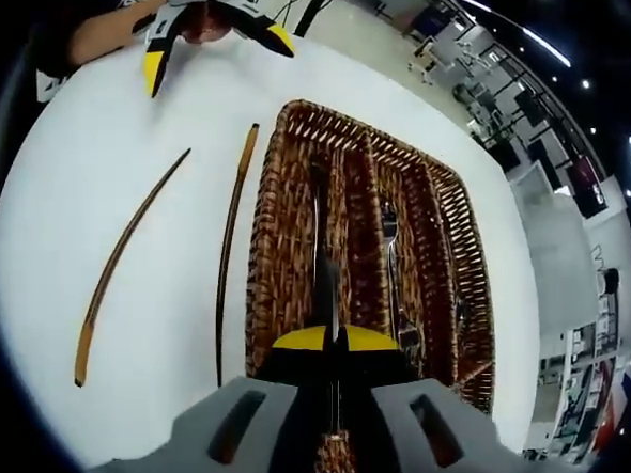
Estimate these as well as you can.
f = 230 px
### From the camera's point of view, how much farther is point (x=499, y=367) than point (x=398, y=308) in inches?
2.3 in

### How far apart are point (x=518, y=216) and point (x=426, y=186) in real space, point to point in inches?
25.2 in

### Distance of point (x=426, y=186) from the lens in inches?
8.9 in

